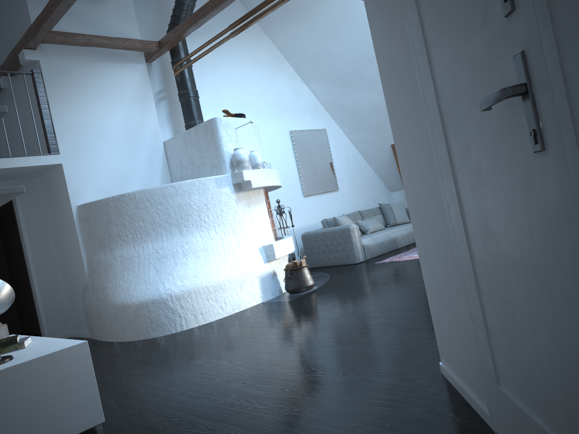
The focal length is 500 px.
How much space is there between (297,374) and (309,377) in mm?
126

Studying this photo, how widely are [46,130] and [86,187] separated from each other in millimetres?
781

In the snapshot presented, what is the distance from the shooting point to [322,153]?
9.39m

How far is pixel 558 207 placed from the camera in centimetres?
105

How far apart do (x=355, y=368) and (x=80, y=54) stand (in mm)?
5346

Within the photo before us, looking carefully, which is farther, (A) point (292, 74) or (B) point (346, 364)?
(A) point (292, 74)

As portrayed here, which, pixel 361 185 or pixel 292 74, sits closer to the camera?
pixel 292 74

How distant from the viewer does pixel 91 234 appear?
587 cm

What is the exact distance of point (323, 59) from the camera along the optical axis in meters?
8.78

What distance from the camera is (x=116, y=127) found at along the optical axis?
6453mm

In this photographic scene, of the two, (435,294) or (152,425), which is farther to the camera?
(152,425)

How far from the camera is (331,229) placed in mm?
7939

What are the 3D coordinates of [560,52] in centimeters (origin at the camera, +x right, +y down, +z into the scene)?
(50, -31, 93)

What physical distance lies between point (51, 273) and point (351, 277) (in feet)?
12.8

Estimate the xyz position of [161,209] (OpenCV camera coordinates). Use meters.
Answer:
(-1.44, -0.08, 5.68)

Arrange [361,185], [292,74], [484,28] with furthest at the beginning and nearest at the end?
[361,185] > [292,74] > [484,28]

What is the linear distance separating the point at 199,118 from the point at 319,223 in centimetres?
316

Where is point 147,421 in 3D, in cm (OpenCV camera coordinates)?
(-79, 114, 279)

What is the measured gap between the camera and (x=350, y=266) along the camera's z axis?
7.55 meters

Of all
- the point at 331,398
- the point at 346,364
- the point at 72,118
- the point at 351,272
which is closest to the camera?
the point at 331,398

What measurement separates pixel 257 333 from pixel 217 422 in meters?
1.83

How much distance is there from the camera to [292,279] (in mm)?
6109

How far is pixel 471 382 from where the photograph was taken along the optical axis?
2.10 metres
